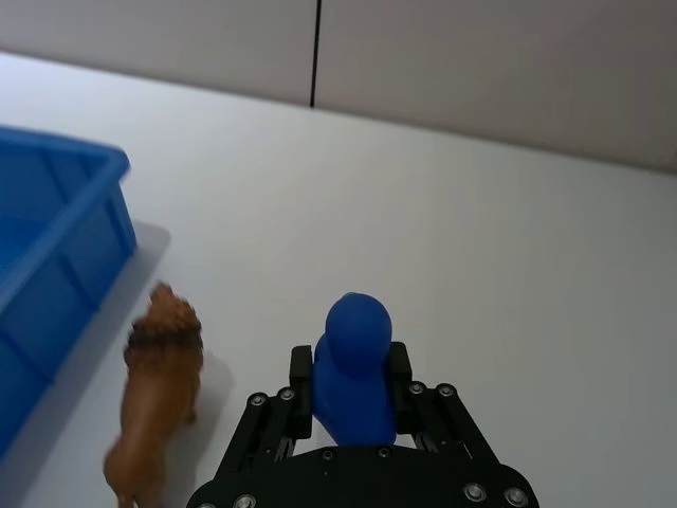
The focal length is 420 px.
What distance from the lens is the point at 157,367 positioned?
0.177 m

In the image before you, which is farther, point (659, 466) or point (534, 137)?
point (534, 137)

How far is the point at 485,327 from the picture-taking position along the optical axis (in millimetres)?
277

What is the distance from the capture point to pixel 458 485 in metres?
0.099

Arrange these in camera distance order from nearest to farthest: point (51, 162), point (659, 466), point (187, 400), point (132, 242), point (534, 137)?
point (187, 400) → point (659, 466) → point (51, 162) → point (132, 242) → point (534, 137)

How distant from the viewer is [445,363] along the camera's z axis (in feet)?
0.838

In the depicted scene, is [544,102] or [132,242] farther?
[544,102]

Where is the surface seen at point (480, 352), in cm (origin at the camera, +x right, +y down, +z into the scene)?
(9.1, 6.2, 26.3)

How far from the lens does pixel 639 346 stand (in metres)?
0.278

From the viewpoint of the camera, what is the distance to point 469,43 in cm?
38.2

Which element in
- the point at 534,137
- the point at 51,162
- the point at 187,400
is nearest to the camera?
the point at 187,400

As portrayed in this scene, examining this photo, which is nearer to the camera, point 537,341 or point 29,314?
point 29,314

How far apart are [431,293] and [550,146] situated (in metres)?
0.261

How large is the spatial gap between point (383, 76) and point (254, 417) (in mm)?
369

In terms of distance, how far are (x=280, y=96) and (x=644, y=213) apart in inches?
14.74

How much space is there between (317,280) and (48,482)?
0.178 metres

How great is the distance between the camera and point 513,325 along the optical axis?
28.0 centimetres

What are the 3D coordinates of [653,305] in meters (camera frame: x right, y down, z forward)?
(0.234, 0.038, 0.304)

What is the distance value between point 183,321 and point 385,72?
0.334m

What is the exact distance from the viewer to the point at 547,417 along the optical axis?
9.36 inches

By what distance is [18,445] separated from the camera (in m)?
0.200

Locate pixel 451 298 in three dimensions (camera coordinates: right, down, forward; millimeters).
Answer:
(80, 31, 290)

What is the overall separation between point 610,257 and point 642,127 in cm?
16.8
